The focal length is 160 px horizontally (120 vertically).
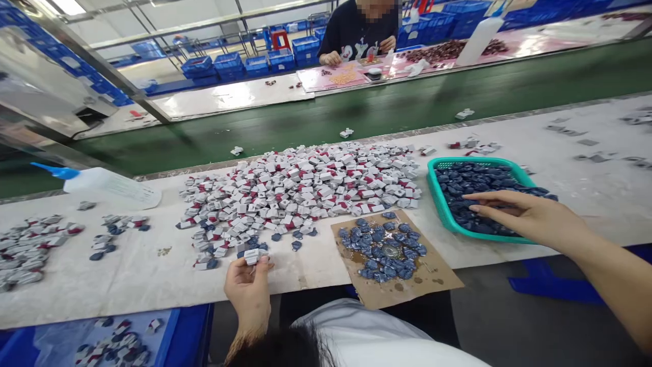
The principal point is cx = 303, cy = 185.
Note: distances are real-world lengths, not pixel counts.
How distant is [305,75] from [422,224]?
1.044 meters

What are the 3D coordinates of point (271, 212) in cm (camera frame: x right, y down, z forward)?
(-6.4, 7.2, 32.5)

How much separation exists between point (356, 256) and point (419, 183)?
268 mm

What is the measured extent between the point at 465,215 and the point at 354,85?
0.791 m

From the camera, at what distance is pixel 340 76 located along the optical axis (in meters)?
0.777

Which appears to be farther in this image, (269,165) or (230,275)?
(269,165)

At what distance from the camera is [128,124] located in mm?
791

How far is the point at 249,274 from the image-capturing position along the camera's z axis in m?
0.271

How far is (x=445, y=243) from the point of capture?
0.969 ft

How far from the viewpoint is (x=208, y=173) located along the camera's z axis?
0.468m

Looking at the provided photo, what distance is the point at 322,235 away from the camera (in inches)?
13.03

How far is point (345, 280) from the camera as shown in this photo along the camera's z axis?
27.7 cm

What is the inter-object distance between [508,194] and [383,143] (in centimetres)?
28.0

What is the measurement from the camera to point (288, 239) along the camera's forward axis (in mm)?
333

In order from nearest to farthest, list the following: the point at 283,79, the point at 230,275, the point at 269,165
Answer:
the point at 230,275
the point at 269,165
the point at 283,79

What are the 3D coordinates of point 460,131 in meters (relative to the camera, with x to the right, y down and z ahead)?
(0.440, -0.202, 0.451)

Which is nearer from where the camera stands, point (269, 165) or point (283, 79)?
point (269, 165)

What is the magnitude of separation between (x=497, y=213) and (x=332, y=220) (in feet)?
0.817

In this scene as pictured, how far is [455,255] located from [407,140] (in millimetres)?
362

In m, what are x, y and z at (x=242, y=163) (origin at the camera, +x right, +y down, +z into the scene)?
(-0.173, -0.086, 0.459)

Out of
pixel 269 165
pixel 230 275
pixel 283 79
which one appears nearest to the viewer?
pixel 230 275

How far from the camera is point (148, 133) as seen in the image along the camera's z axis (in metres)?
0.723
